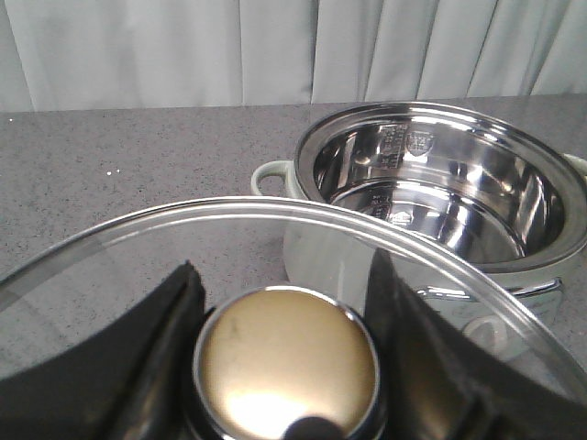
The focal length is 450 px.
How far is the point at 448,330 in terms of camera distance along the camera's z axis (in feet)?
0.298

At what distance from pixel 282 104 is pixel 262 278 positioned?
16.50 inches

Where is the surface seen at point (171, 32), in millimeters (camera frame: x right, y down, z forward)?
(-179, -243, 659)

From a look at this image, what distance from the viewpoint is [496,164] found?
432mm

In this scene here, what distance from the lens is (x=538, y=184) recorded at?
390 millimetres

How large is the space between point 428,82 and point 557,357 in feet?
2.288

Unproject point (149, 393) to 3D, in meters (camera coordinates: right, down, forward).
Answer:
(-0.026, 0.035, 0.081)

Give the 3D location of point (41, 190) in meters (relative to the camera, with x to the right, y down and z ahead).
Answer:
(-0.304, -0.011, 0.547)

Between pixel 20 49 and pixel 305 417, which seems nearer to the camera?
pixel 305 417

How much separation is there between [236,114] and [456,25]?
1.236 feet

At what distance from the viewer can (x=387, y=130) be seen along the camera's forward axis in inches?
18.02

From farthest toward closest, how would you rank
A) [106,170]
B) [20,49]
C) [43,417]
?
1. [20,49]
2. [106,170]
3. [43,417]

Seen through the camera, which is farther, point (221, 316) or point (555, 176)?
point (555, 176)

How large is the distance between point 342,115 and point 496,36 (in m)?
0.457

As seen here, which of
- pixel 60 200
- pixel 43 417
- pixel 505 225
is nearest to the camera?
pixel 43 417

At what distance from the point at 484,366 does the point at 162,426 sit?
6.0 cm

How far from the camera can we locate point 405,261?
0.193 meters

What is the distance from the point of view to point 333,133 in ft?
1.381

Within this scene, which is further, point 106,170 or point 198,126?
point 198,126

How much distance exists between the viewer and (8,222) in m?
0.498

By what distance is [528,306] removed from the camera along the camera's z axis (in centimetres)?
29.6

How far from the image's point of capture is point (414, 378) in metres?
0.089

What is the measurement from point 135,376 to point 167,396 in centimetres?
1.6
